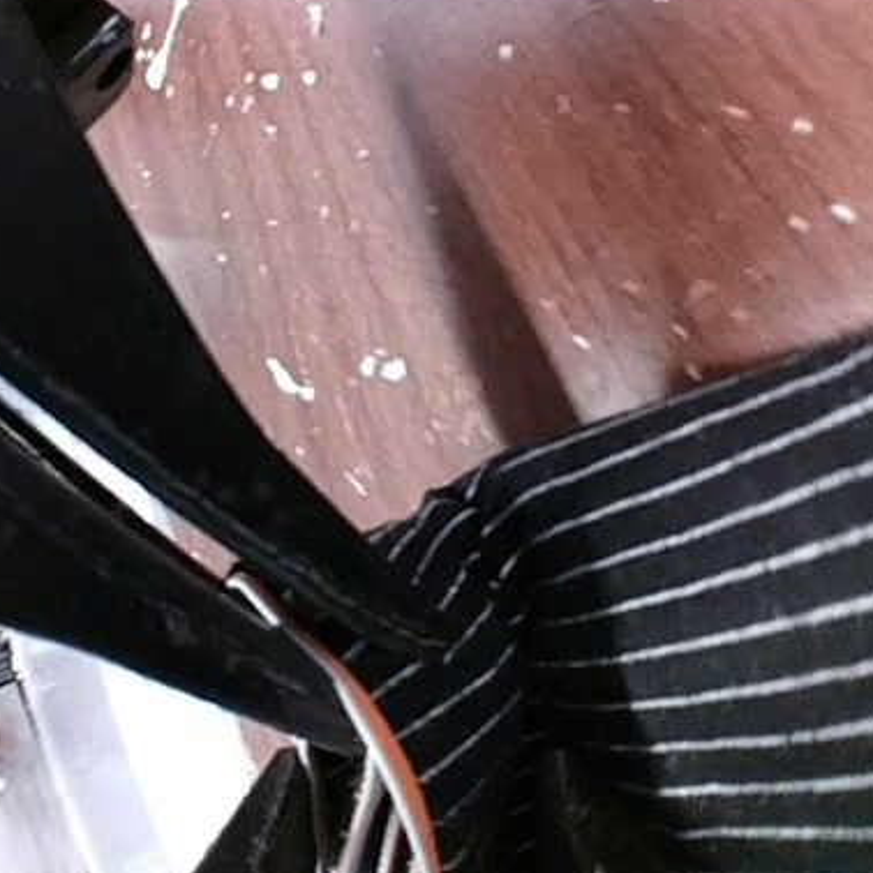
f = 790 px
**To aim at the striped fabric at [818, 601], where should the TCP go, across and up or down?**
36 mm right / 40 mm up

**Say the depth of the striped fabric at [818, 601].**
66 mm

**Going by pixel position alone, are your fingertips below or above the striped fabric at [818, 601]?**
below

